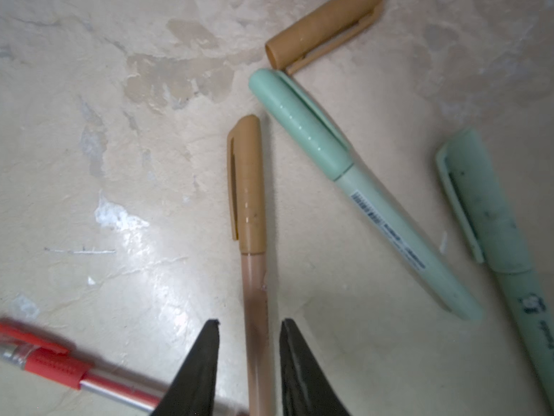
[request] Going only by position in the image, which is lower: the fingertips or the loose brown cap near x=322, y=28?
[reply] The fingertips are lower in the image.
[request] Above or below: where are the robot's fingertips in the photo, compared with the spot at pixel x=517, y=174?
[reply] In the photo, the robot's fingertips are below the spot at pixel x=517, y=174.
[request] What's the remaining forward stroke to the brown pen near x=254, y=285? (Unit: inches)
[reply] It's 0.7 in.
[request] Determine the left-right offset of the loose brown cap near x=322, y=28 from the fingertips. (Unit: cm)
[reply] 3.4 cm right to line up with the loose brown cap near x=322, y=28.
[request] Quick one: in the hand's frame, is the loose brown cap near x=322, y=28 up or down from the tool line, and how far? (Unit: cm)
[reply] The gripper's vertical error to the loose brown cap near x=322, y=28, expressed in its own frame, is 10.3 cm up.
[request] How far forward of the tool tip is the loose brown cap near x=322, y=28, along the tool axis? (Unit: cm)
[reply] Around 6.7 cm to go.
